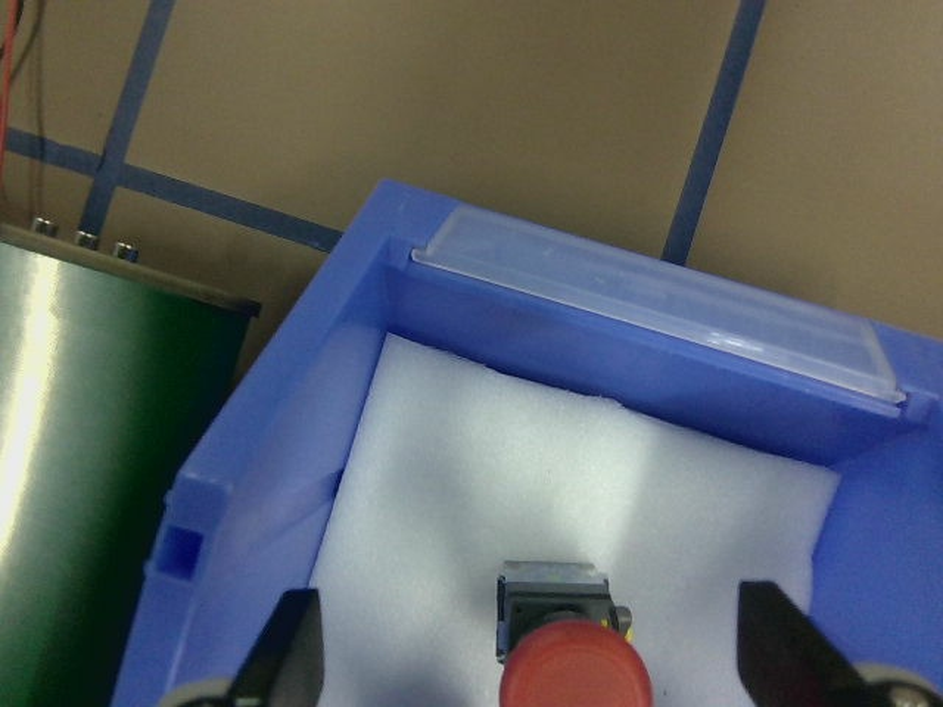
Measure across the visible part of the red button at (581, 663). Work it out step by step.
True span ~ 3.4 cm
Edges: (507, 663), (643, 663)
Apparent span = 643 - 507 = 136 px
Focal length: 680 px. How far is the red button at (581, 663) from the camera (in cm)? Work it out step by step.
Distance from the camera = focal length * true span / apparent span = 680 * 3.4 / 136 = 17.0 cm
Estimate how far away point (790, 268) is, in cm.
27.3
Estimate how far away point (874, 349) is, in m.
0.217
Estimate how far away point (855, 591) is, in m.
0.218
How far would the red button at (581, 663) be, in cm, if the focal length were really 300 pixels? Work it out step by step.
Distance from the camera = focal length * true span / apparent span = 300 * 3.4 / 136 = 7.5 cm
